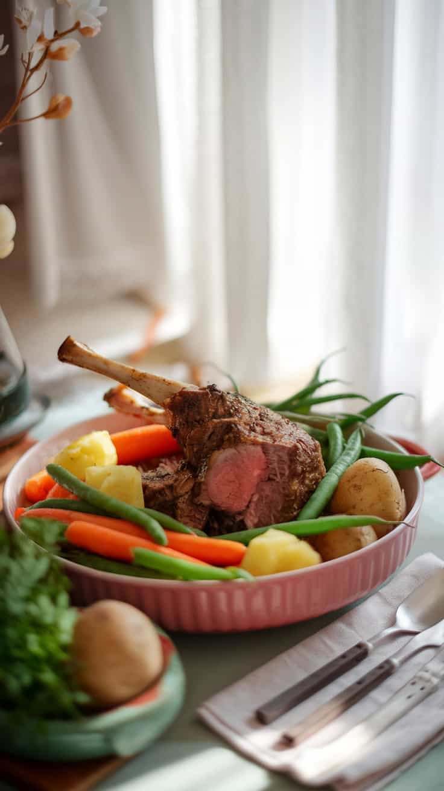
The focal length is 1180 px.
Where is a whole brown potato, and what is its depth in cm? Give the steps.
Pixel: (114, 652)
Endpoints: (111, 600), (119, 702)
Apparent size = √((119 − 111)² + (702 − 600)²) = 102 px
Physical size ≈ 5.5 cm
Distance = focal length × physical size ÷ apparent size = 1180 × 5.5 ÷ 102 = 63.6 cm
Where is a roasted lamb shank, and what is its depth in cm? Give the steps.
Pixel: (220, 451)
Endpoints: (61, 346), (301, 506)
Apparent size = √((301 − 61)² + (506 − 346)²) = 288 px
Physical size ≈ 19.1 cm
Distance = focal length × physical size ÷ apparent size = 1180 × 19.1 ÷ 288 = 78.3 cm
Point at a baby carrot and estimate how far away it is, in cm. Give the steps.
Pixel: (174, 539)
Endpoints: (30, 509), (242, 557)
Apparent size = √((242 − 30)² + (557 − 509)²) = 217 px
Physical size ≈ 13.7 cm
Distance = focal length × physical size ÷ apparent size = 1180 × 13.7 ÷ 217 = 74.5 cm
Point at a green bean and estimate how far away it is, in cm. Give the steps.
Pixel: (306, 526)
Endpoints: (213, 537), (399, 523)
Apparent size = √((399 − 213)² + (537 − 523)²) = 187 px
Physical size ≈ 11.7 cm
Distance = focal length × physical size ÷ apparent size = 1180 × 11.7 ÷ 187 = 73.8 cm
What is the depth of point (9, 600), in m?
0.616
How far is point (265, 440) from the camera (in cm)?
77.6
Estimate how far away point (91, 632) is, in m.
0.632
